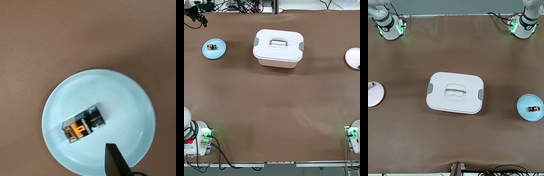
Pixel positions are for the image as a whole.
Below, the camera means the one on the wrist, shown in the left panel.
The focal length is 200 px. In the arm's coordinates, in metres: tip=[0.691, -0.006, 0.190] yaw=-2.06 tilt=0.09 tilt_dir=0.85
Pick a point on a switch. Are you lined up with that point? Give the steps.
Switch: pixel (83, 125)
Spot straight below the gripper: (62, 106)
Offset right in the image ≈ 0.035 m
Offset up in the image ≈ -0.025 m
Image right, in the arm's axes = (cos(yaw), sin(yaw)) = (cos(-2.06), sin(-2.06)) = (-0.470, -0.883)
Image up, in the arm's axes = (-sin(yaw), cos(yaw)) = (0.883, -0.470)
Move = offset right × image right + offset up × image up = 0.035 × (-0.470, -0.883) + (-0.025) × (0.883, -0.470) = (-0.039, -0.019) m
Target = tip + move = (0.691, -0.006) + (-0.039, -0.019) = (0.652, -0.025) m
Length of the move = √((-0.039)² + (-0.019)²) = 0.043 m
Lined up (within 0.02 m)? 0.043 ≥ 0.02, so no
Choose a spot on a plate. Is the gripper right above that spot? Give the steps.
Plate: pixel (122, 101)
Spot straight below the gripper: (62, 106)
Offset right in the image ≈ 0.101 m
Offset up in the image ≈ 0.008 m
Image right, in the arm's axes = (cos(yaw), sin(yaw)) = (cos(-2.06), sin(-2.06)) = (-0.470, -0.883)
Image up, in the arm's axes = (-sin(yaw), cos(yaw)) = (0.883, -0.470)
Move = offset right × image right + offset up × image up = 0.101 × (-0.470, -0.883) + 0.008 × (0.883, -0.470) = (-0.040, -0.093) m
Target = tip + move = (0.691, -0.006) + (-0.040, -0.093) = (0.651, -0.099) m
Length of the move = √((-0.040)² + (-0.093)²) = 0.101 m
Lined up (within 0.02 m)? 0.101 ≥ 0.02, so no
